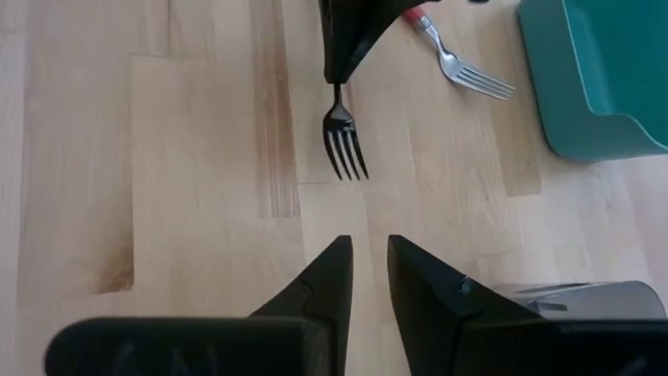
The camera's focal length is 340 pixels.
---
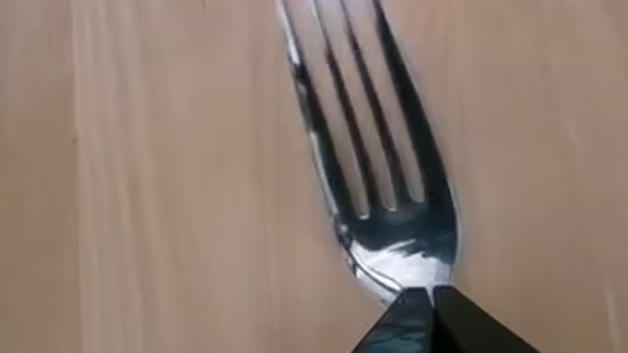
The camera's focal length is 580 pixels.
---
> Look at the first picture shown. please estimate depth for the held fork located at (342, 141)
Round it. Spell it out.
Twenty-three centimetres.
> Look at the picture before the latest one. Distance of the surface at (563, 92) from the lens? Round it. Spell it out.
Thirty centimetres.
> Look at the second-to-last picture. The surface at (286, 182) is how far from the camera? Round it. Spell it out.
Twenty-one centimetres.
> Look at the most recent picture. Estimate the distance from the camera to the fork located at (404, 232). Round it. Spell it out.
Twelve centimetres.
